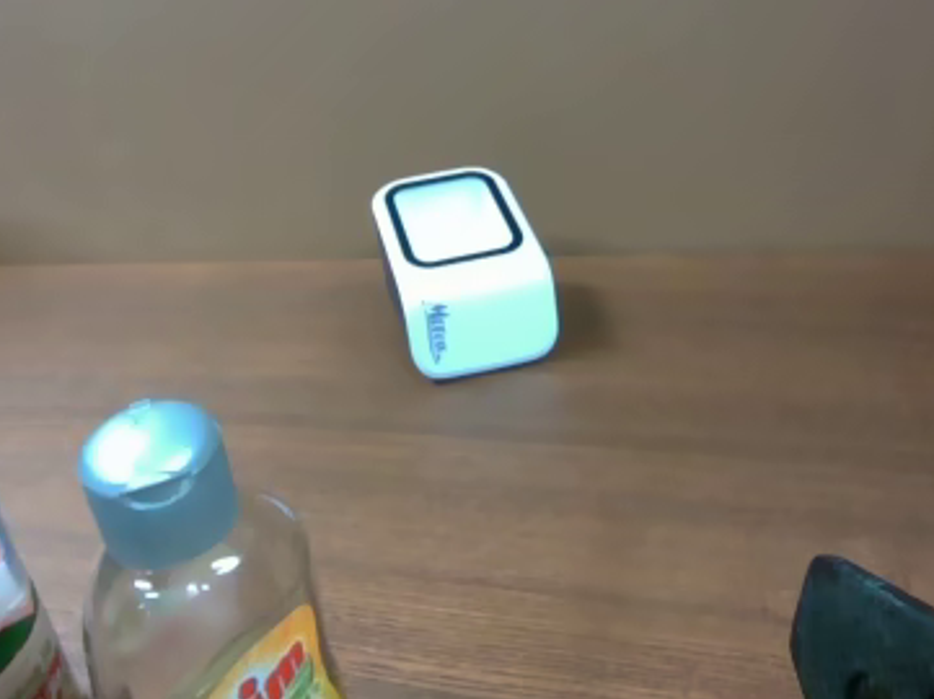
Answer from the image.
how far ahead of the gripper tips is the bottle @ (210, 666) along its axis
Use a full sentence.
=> Depth-wise, along the approach, the bottle @ (210, 666) lies in front of the fingers by 6.2 cm.
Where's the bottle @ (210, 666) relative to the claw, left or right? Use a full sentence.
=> To line up with the bottle @ (210, 666), the gripper must shift left.
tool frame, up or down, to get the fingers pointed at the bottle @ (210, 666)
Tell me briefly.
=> You'd move down.
